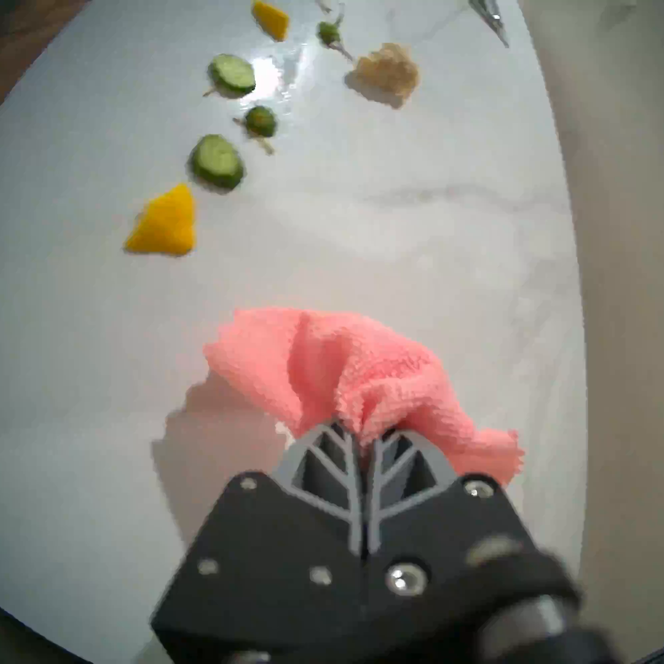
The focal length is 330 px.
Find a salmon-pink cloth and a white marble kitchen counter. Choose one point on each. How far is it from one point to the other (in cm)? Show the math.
Salmon-pink cloth: pixel (339, 366), depth ≈ 11.5 cm
White marble kitchen counter: pixel (409, 232), depth ≈ 27.3 cm
Gap in the image plane ≈ 10.5 cm
Depth gap = 27.3 - 11.5 = 15.8 cm
Distance = sqrt(gap in the image plane^2 + depth gap^2) = sqrt(10.5^2 + 15.8^2) = 19.0 cm
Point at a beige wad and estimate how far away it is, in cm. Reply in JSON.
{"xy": [385, 69], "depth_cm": 25.0}
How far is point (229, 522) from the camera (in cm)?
6.1
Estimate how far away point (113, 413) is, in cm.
12.2
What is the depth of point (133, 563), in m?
0.116
